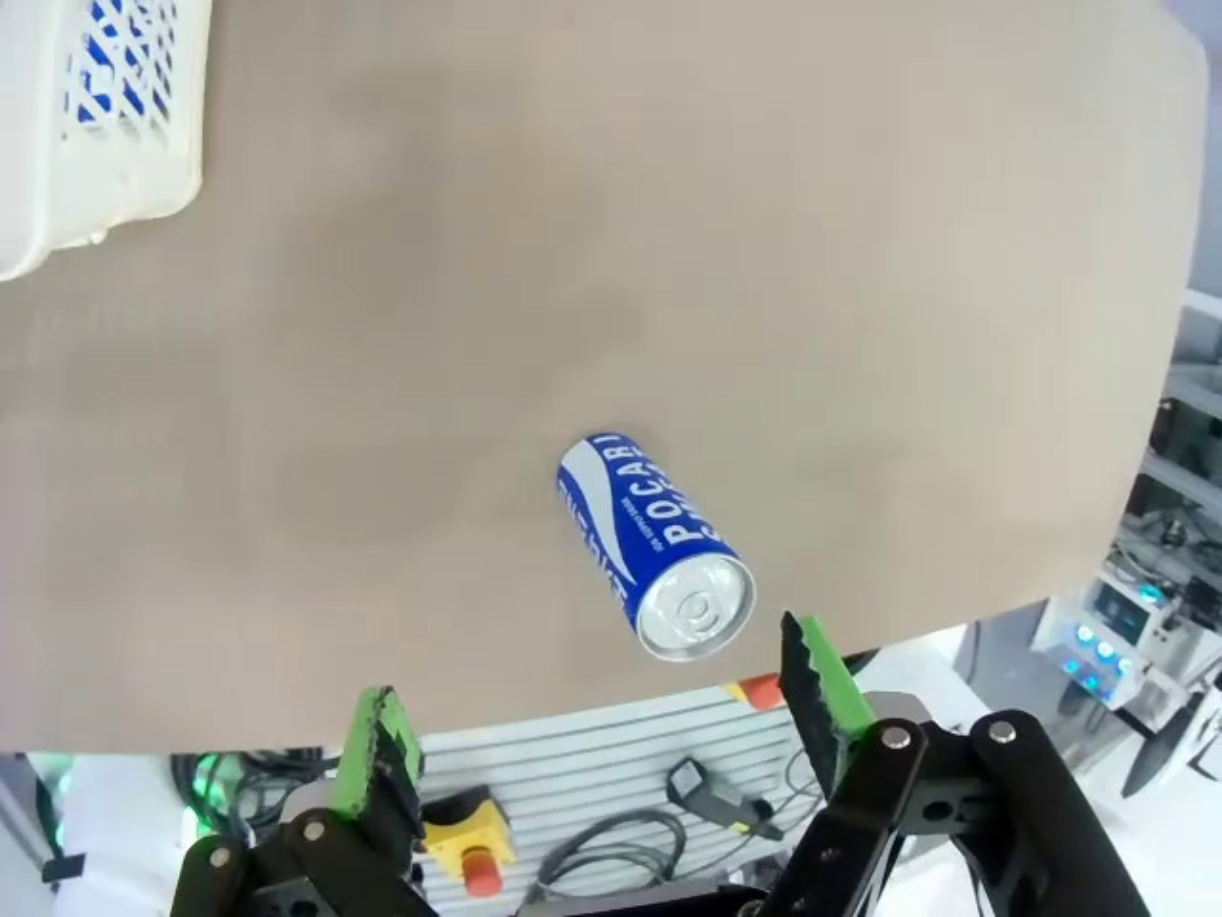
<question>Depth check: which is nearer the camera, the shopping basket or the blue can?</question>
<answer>The shopping basket is closer.</answer>
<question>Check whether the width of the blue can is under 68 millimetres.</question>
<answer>yes</answer>
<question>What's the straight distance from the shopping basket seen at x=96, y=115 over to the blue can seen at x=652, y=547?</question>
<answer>approx 250 millimetres</answer>
